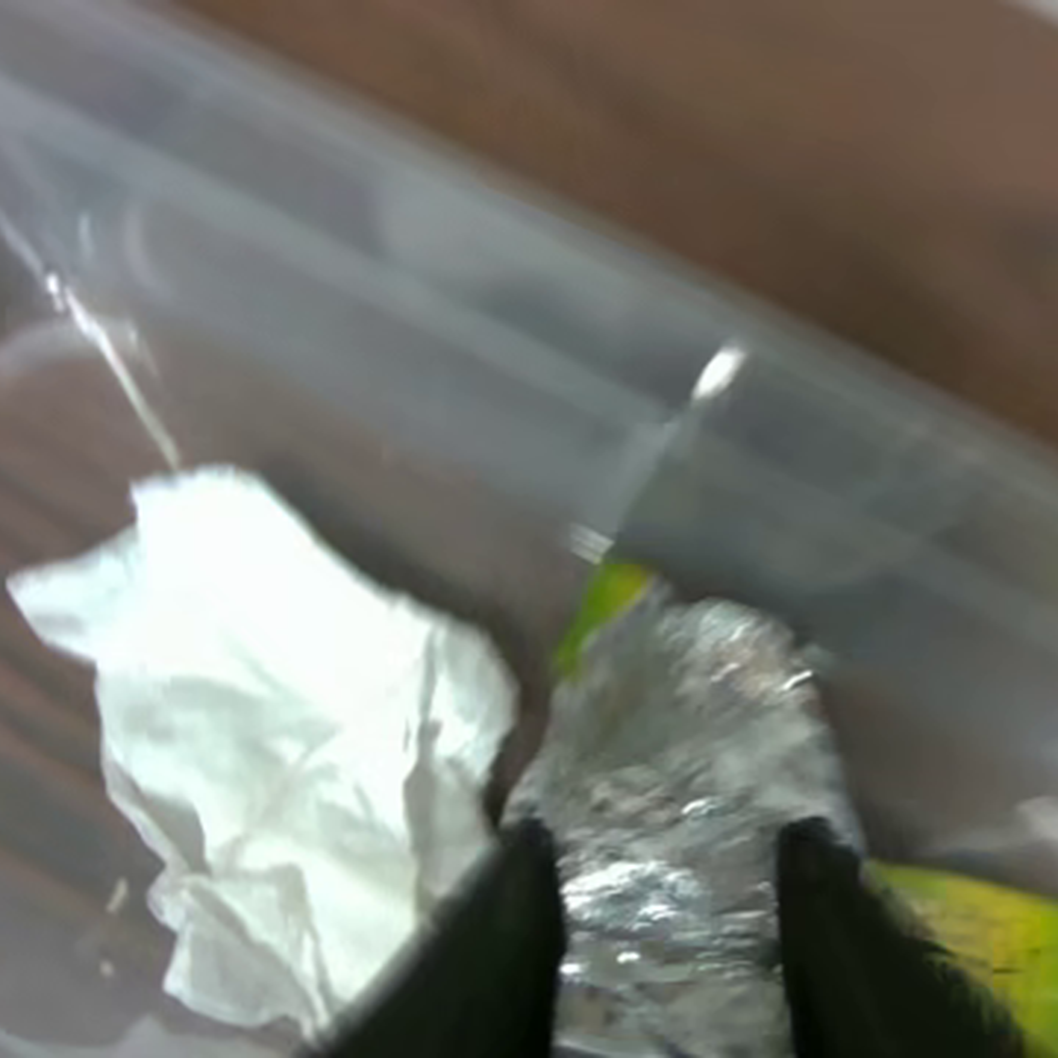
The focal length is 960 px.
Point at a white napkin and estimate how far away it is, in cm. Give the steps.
Position in the image: (307, 700)
Endpoints: (115, 801), (495, 653)
Size in pixels = √((495 - 115)² + (801 - 653)²) = 408 px
Actual size ≈ 7.9 cm
Depth = focal length × actual size / size in pixels = 960 × 7.9 / 408 = 18.6 cm
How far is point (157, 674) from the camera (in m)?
0.186
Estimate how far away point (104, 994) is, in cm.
18.2
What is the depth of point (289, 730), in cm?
18.4
